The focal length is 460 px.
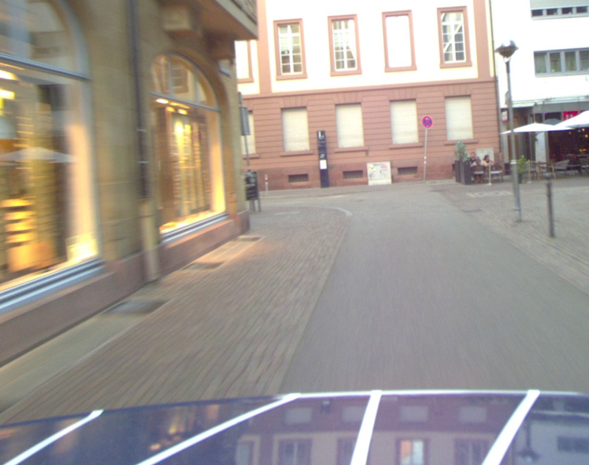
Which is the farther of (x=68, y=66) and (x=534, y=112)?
(x=534, y=112)

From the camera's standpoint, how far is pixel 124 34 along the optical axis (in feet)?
19.1

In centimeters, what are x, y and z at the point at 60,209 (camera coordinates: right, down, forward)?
(-252, -31, 574)

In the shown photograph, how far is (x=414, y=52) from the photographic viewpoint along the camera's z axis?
21166mm

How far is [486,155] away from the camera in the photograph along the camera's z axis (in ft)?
68.6

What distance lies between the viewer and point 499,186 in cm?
1781

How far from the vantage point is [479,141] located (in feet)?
69.5

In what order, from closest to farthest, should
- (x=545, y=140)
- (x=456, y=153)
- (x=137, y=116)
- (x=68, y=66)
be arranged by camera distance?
(x=68, y=66) → (x=137, y=116) → (x=456, y=153) → (x=545, y=140)

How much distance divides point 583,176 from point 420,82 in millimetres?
8743

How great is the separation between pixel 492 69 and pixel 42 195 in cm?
2078

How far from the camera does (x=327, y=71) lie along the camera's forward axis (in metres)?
22.2

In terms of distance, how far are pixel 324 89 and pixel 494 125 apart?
8.57 m

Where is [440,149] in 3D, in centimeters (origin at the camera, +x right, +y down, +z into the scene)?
(722, -401, 2167)

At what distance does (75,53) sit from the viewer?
535cm

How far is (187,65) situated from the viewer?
797 cm

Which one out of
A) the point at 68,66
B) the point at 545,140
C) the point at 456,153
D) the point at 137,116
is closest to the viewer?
the point at 68,66

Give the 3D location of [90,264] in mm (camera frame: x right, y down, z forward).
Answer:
(-2160, 298, 5721)

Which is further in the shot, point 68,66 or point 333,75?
point 333,75

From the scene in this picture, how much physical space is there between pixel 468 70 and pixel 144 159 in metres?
19.0

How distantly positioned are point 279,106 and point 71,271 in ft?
60.3

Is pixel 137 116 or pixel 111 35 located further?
pixel 137 116

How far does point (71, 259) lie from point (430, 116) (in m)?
19.0

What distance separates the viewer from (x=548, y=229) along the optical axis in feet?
27.5
